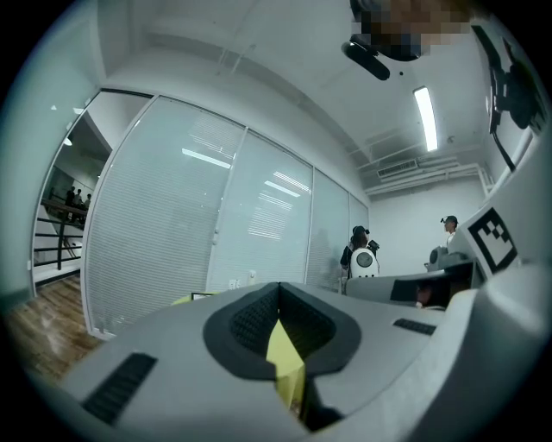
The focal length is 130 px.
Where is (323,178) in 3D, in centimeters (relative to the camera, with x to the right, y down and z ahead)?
(70.7, -64.0, 188.0)

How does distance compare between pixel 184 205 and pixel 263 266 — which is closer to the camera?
pixel 184 205

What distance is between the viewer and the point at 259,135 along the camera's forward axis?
1304mm

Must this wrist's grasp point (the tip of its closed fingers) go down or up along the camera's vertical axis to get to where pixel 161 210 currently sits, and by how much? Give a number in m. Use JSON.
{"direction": "up", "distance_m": 0.124}

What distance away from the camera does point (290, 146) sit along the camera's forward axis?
1.552 metres

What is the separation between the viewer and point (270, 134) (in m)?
1.394

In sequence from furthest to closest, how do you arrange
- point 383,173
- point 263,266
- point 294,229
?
point 383,173 → point 294,229 → point 263,266

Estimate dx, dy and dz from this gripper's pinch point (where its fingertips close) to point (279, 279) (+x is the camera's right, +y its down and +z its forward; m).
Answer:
(0.005, 0.554, 1.151)

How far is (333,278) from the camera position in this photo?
177.4 cm

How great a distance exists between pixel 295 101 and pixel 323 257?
8.278 feet

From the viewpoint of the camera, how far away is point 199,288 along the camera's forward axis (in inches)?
33.52

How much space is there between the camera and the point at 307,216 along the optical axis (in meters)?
1.576

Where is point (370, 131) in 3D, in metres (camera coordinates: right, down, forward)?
(1.725, -1.646, 1.839)

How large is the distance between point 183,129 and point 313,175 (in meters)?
1.600

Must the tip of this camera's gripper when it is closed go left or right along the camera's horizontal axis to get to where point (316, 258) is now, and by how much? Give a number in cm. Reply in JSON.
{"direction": "right", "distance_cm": 48.2}

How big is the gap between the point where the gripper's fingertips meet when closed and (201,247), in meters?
1.003

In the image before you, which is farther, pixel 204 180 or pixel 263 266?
pixel 263 266

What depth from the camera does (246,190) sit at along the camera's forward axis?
1167 millimetres

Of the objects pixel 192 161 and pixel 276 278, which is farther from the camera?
pixel 276 278

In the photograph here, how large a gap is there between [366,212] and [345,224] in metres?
1.185

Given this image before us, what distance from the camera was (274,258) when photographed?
1.260 meters

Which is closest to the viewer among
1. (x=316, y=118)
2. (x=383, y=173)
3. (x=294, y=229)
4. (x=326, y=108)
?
(x=294, y=229)

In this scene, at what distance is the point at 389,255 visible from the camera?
7.524 feet

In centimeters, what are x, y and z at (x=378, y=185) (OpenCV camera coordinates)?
(244.6, -84.9, 265.5)

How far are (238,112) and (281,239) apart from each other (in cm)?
148.7

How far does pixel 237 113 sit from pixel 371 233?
3.474 metres

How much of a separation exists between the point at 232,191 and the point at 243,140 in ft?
1.886
